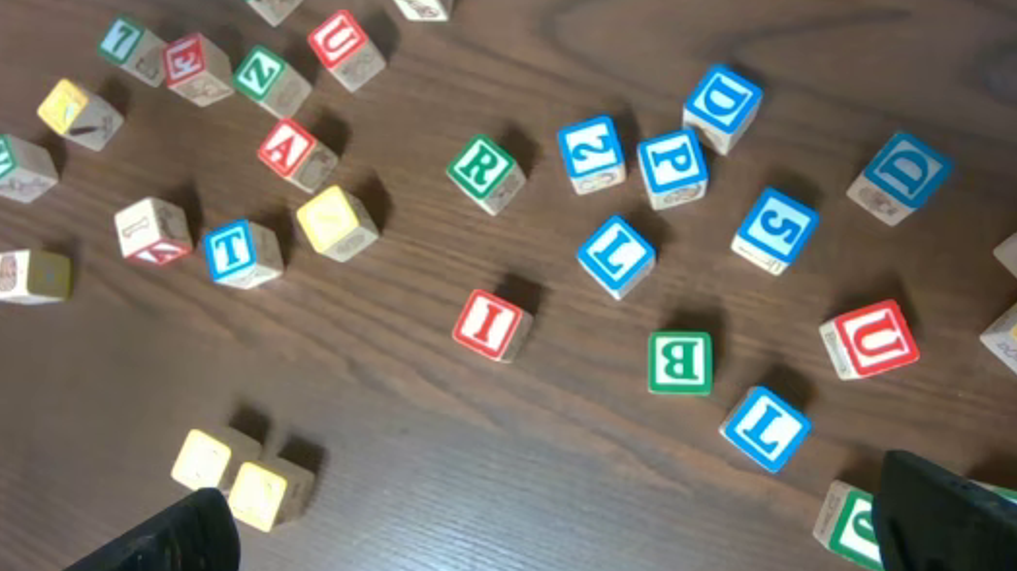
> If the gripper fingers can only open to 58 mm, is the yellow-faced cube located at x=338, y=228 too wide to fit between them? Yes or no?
no
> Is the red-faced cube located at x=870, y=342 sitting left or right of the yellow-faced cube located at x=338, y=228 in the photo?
right
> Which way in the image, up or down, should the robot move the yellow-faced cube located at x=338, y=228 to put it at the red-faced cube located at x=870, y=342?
down
